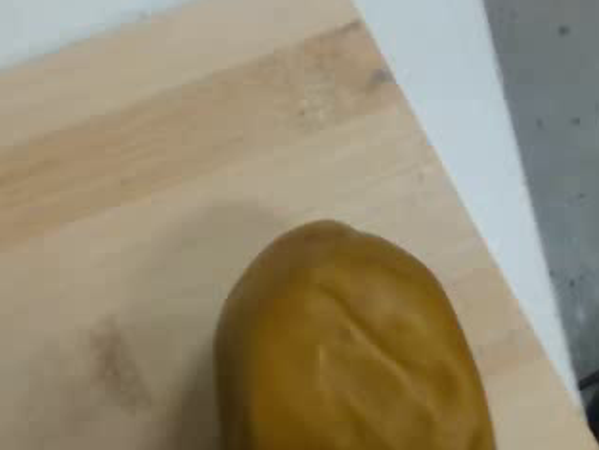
[INFO] pixel of the brown potato: (x=364, y=433)
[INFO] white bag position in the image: no white bag in view
[INFO] depth to the spot at pixel (x=190, y=431): 25.6 cm
